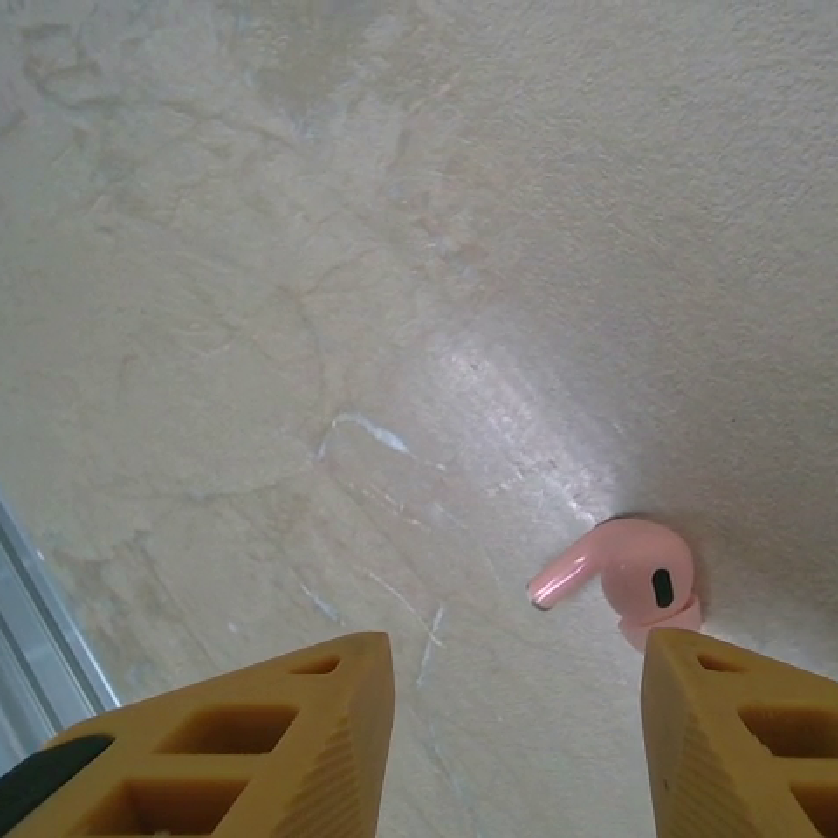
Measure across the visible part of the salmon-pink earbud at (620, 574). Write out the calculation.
Real span ≈ 2.6 cm
Opposite edges: (564, 550), (701, 609)
Apparent span = √((701 - 564)² + (609 - 550)²) = 149 px
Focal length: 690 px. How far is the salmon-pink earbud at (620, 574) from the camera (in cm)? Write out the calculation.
Depth = focal length × real span / apparent span = 690 × 2.6 / 149 = 12.0 cm
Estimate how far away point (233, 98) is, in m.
0.158
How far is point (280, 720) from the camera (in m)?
0.071
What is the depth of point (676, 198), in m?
0.110
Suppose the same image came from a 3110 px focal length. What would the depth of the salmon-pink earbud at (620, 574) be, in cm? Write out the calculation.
Depth = focal length × real span / apparent span = 3110 × 2.6 / 149 = 54.3 cm
